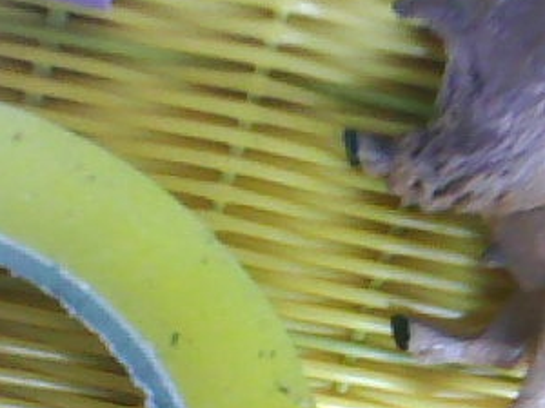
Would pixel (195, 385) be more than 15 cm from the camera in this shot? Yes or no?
No.
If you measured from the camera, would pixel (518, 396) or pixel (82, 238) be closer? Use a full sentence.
Depth-wise, of pixel (518, 396) and pixel (82, 238), the nearer is pixel (82, 238).
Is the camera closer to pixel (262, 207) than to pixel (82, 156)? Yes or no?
No.
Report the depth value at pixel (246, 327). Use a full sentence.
Pixel (246, 327) appears at a camera distance of 9.6 cm.
